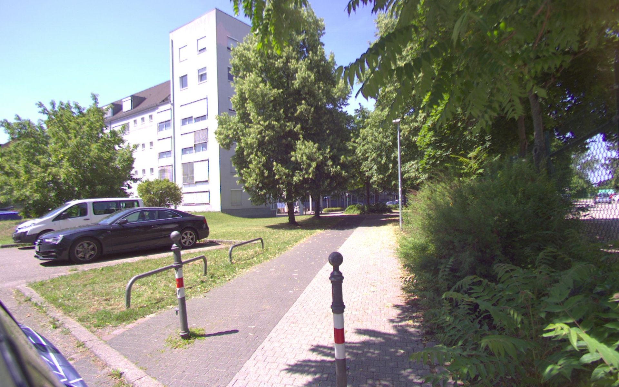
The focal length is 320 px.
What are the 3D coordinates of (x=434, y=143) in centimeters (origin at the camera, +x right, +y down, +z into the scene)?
(417, -154, 1033)

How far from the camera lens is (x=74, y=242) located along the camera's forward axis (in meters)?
7.99

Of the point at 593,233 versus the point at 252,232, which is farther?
the point at 252,232

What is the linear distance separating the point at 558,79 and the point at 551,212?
80.2 inches

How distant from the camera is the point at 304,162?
15310 mm

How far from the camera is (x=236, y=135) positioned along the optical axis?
56.6ft

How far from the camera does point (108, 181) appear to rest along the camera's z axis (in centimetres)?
2058

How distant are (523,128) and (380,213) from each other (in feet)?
69.6

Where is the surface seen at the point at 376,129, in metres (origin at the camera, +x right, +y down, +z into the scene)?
(3.58, -3.04, 16.02)

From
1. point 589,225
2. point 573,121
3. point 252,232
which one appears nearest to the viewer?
point 589,225

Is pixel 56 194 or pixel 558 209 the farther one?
pixel 56 194

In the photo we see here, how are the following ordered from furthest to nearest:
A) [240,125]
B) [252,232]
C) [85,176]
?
1. [85,176]
2. [240,125]
3. [252,232]

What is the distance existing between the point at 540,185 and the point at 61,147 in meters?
23.9

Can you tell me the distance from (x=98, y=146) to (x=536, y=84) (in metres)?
23.3

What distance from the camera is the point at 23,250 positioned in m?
12.5

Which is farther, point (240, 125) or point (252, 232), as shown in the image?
point (240, 125)

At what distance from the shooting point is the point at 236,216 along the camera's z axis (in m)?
32.6

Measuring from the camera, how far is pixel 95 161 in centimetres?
1986

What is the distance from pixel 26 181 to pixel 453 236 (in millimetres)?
22939

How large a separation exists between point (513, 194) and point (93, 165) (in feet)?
74.0

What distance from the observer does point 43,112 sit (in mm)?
20520

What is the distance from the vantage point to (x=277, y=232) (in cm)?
1490

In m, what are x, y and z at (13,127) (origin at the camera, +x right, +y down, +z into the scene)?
(-18.05, -3.91, 19.94)
